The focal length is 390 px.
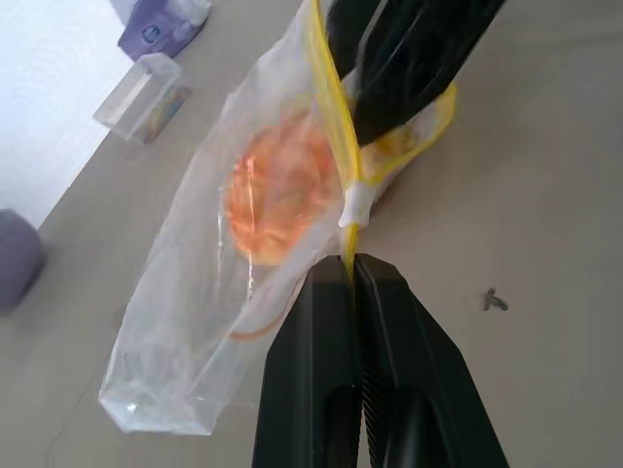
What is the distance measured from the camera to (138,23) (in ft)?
1.869

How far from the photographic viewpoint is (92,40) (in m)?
0.730

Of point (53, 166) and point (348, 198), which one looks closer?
point (348, 198)

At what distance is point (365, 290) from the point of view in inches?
3.11

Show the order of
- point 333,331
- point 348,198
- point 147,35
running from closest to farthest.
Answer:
point 333,331
point 348,198
point 147,35

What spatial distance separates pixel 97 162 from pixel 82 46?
0.220 m

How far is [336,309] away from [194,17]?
2.349 feet

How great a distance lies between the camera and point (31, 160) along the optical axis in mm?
725

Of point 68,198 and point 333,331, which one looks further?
point 68,198

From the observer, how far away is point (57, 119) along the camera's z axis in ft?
2.405

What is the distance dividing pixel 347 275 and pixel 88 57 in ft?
2.818

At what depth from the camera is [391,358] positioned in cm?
6.4

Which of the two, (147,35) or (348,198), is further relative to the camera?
(147,35)

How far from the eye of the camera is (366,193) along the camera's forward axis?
0.098m

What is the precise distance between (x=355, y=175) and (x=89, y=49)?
84.1cm

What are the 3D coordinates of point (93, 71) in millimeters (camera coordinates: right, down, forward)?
(-423, -322, 744)

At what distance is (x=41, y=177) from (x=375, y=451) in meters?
0.871

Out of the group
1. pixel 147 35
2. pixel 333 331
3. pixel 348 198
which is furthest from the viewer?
pixel 147 35

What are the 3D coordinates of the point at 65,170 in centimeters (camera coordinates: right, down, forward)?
(-48.7, -13.3, 76.0)

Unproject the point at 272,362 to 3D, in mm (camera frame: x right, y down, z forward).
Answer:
(-7, 21, 65)

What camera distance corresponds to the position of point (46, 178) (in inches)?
29.34

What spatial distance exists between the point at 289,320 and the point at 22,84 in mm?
855

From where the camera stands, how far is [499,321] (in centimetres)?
15.3
